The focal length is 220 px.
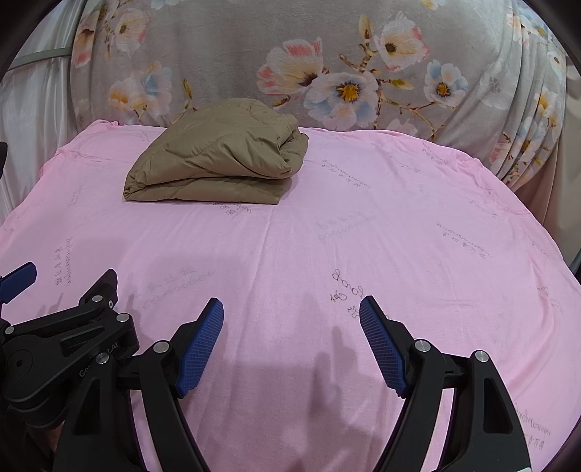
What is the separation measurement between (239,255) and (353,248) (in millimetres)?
116

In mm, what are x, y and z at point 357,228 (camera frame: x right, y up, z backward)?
(78, 16, -257)

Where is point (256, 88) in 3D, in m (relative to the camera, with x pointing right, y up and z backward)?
(-0.099, 0.431, -0.510)

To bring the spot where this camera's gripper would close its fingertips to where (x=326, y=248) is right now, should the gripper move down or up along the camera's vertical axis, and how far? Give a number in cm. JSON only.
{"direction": "up", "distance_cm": 3.1}

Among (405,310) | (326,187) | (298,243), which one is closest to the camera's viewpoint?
(405,310)

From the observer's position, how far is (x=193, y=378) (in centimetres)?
6.8

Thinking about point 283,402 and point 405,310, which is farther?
point 405,310

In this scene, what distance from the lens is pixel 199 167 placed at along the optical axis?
0.254 metres

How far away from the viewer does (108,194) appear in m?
0.289

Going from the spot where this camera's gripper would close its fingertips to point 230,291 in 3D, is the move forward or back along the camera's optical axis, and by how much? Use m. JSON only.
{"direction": "forward", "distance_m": 0.045}

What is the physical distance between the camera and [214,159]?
248mm

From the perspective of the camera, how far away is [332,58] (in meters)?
0.435

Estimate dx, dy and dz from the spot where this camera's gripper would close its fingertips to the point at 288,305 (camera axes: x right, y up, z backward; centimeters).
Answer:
(-0.4, -1.2, -4.0)

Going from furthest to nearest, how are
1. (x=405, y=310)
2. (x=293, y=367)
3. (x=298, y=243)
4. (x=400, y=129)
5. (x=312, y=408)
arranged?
(x=400, y=129), (x=298, y=243), (x=405, y=310), (x=293, y=367), (x=312, y=408)

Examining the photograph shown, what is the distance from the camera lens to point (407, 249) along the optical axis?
0.232 metres

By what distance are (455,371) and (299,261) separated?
163mm

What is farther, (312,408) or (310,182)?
(310,182)

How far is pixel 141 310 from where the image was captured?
146mm

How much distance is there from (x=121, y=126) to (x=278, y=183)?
68.1cm

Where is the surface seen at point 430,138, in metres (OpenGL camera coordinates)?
(0.459, 0.344, -0.576)

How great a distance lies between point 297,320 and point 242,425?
87 mm

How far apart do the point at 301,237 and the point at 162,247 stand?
0.149m

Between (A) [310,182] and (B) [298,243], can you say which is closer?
(B) [298,243]

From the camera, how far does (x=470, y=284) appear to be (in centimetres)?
19.0

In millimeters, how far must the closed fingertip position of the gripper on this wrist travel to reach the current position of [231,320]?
55

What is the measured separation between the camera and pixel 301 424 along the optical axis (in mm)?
99

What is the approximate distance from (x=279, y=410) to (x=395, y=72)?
2.416 feet
